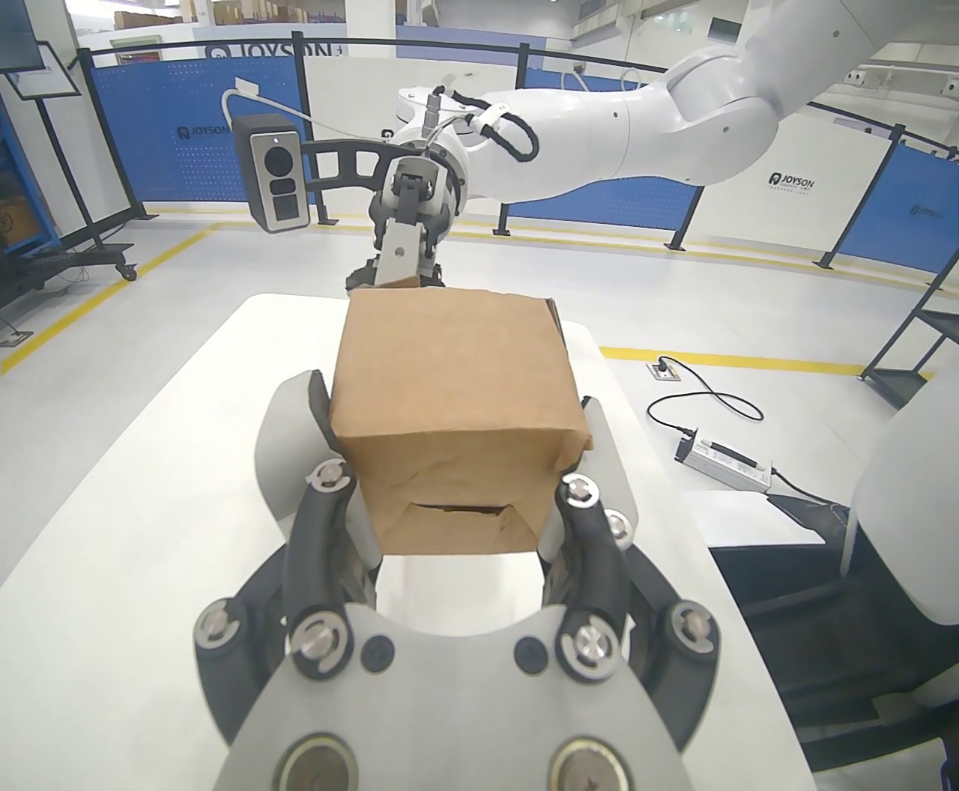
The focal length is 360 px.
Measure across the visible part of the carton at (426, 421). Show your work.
Physical size ≈ 7.3 cm
Opposite edges: (330, 421), (585, 421)
Apparent size = 585 - 330 = 255 px
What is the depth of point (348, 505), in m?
0.087
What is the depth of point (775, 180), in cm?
254.2
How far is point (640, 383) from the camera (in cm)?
155.9
